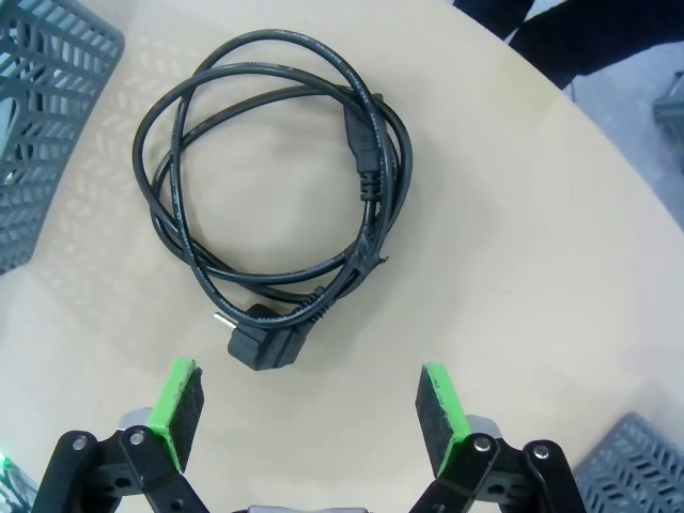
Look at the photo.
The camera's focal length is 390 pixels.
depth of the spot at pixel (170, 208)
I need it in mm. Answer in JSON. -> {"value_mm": 232}
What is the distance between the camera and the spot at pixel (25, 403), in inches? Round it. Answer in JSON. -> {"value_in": 11}
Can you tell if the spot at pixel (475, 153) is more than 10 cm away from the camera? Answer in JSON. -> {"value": true}
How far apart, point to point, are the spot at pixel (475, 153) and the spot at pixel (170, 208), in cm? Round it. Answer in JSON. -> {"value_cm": 19}
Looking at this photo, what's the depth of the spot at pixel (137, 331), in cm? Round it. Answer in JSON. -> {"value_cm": 25}
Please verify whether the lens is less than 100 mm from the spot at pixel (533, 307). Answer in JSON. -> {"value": false}
